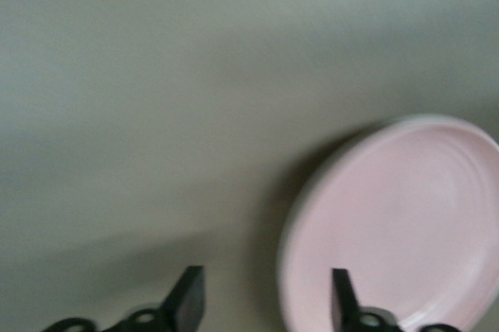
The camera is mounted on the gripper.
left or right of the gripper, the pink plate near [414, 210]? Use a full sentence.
Compared with the jaws, the pink plate near [414, 210] is off to the right.
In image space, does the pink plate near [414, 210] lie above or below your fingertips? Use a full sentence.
In the camera image, the pink plate near [414, 210] is above the fingertips.
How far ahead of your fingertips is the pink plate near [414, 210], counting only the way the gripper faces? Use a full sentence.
Along the gripper's pointing direction, the pink plate near [414, 210] lies ahead of the fingertips by 10cm.
